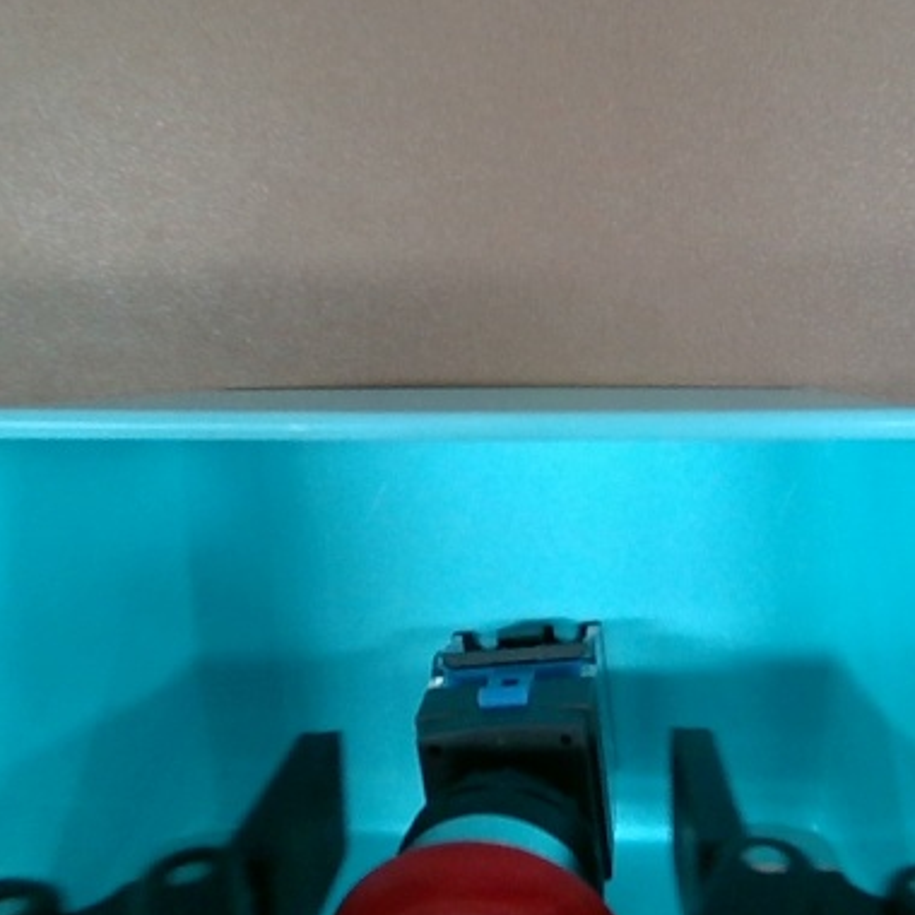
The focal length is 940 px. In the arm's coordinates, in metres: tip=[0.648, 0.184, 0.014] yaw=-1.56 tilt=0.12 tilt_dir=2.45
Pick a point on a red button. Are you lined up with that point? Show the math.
Red button: at (502, 896)
Going straight down, the gripper lands at: (523, 714)
Error right in the picture ≈ 0.007 m, after correcting for the viewing angle (in raw pixels, the point is left of the landing spot)
Error up in the picture ≈ 0.019 m, after correcting for the viewing angle (in raw pixels, the point is below the landing spot)
Picture right, in the arm's axes = (cos(yaw), sin(yaw)) = (cos(-1.56), sin(-1.56)) = (0.011, -1.000)
Picture up, in the arm's axes = (-sin(yaw), cos(yaw)) = (1.000, 0.011)
Move = error right × picture right + error up × picture up = 0.007 × (0.011, -1.000) + 0.019 × (1.000, 0.011) = (0.019, -0.007) m
Target = tip + move = (0.648, 0.184) + (0.019, -0.007) = (0.667, 0.177) m
Distance to move = √(0.019² + (-0.007)²) = 0.02025 m
Lined up (within 0.02 m)? 0.02025 ≥ 0.02, so no
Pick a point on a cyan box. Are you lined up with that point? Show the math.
Cyan box: at (439, 424)
Going straight down, the gripper lands at: (523, 714)
Error right in the picture ≈ 0.000 m
Error up in the picture ≈ 0.071 m
Picture right, in the arm's axes = (cos(yaw), sin(yaw)) = (cos(-1.56), sin(-1.56)) = (0.011, -1.000)
Picture up, in the arm's axes = (-sin(yaw), cos(yaw)) = (1.000, 0.011)
Move = error right × picture right + error up × picture up = 0.000 × (0.011, -1.000) + 0.071 × (1.000, 0.011) = (0.071, 0.001) m
Target = tip + move = (0.648, 0.184) + (0.071, 0.001) = (0.719, 0.185) m
Distance to move = √(0.071² + 0.001²) = 0.071 m
Lined up (within 0.02 m)? 0.071 ≥ 0.02, so no
